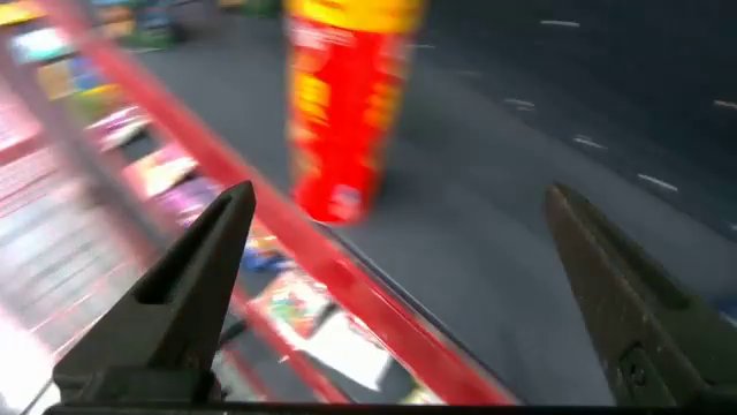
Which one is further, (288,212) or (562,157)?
(562,157)

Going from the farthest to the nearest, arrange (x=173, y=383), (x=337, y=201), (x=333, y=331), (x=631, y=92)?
(x=333, y=331) → (x=631, y=92) → (x=337, y=201) → (x=173, y=383)

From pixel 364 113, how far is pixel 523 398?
0.712 ft

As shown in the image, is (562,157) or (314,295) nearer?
(562,157)

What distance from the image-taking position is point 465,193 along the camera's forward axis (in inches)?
14.87

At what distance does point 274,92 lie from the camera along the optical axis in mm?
432

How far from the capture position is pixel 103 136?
35.03 inches

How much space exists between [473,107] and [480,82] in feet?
0.136

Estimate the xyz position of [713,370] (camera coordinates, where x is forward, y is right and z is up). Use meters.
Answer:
(0.065, 0.059, -0.028)

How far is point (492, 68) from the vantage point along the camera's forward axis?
47.1cm

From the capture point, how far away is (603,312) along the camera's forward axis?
0.092m

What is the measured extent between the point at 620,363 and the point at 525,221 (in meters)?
0.297

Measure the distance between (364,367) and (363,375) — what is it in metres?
0.013

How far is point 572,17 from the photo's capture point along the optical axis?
0.388m

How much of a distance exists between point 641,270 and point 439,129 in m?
0.365

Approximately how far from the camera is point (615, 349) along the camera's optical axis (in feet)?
0.285

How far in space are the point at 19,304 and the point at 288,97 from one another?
4.019ft

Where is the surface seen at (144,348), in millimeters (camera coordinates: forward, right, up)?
(68, -40, -25)

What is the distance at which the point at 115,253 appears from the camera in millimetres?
1211

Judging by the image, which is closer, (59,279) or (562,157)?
(562,157)

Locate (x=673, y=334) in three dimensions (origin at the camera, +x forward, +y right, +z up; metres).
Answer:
(0.071, 0.057, -0.023)

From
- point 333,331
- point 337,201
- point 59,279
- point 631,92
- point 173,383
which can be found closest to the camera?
point 173,383

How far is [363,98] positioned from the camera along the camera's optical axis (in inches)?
7.94
